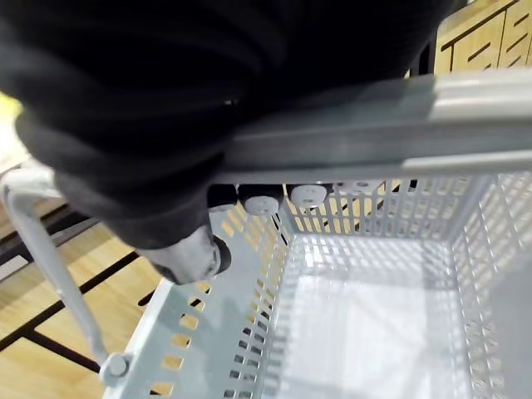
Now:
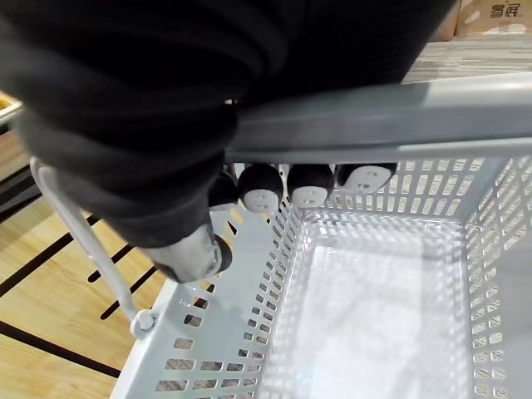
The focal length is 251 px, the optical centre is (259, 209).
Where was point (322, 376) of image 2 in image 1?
out of view
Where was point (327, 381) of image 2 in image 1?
out of view
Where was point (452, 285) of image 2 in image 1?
out of view
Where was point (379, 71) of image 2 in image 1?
on the gripper
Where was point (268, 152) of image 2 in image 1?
on the gripper
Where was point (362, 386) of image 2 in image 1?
out of view
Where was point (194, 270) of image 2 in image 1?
on the gripper
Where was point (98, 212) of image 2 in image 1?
on the gripper
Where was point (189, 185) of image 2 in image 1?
on the gripper
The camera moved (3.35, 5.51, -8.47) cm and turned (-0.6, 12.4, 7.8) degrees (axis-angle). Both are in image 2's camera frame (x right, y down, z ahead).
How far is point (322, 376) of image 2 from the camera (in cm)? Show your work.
Match in image 1: out of view, so can't triangulate
Depth ≈ 28.3 cm
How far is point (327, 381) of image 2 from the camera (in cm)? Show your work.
Match in image 1: out of view, so can't triangulate
Depth ≈ 28.0 cm
